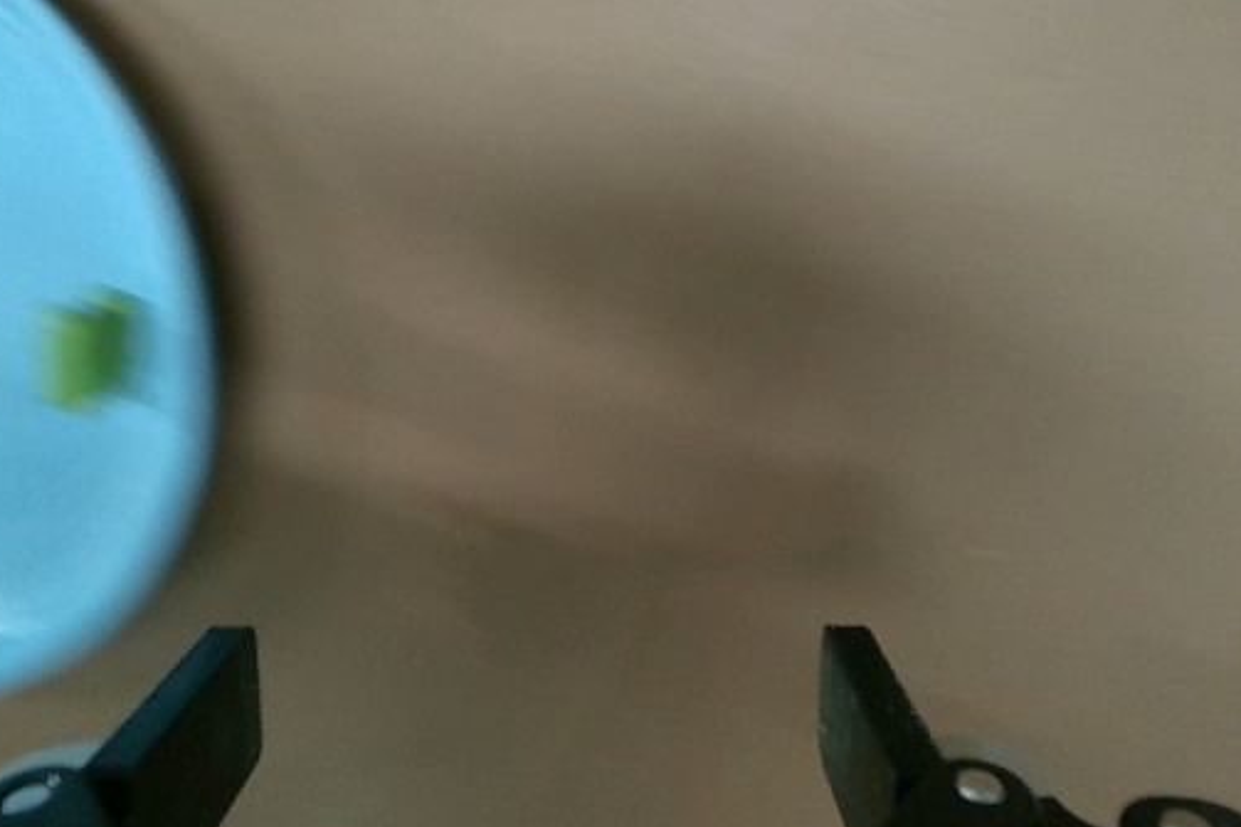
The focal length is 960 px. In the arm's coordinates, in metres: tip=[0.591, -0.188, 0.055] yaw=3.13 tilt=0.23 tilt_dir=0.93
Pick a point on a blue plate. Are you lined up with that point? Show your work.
Blue plate: pixel (11, 428)
Spot straight below the gripper: (592, 482)
Gap right in the image ≈ -0.142 m
Gap up in the image ≈ 0.011 m
Image right, in the arm's axes = (cos(yaw), sin(yaw)) = (cos(3.13), sin(3.13)) = (-1.000, 0.012)
Image up, in the arm's axes = (-sin(yaw), cos(yaw)) = (-0.012, -1.000)
Move = gap right * image right + gap up * image up = -0.142 * (-1.000, 0.012) + 0.011 * (-0.012, -1.000) = (0.142, -0.013) m
Target = tip + move = (0.591, -0.188) + (0.142, -0.013) = (0.733, -0.201) m
Length of the move = sqrt(0.142^2 + (-0.013)^2) = 0.143 m
Lined up (within 0.02 m)? 0.143 >= 0.02, so no
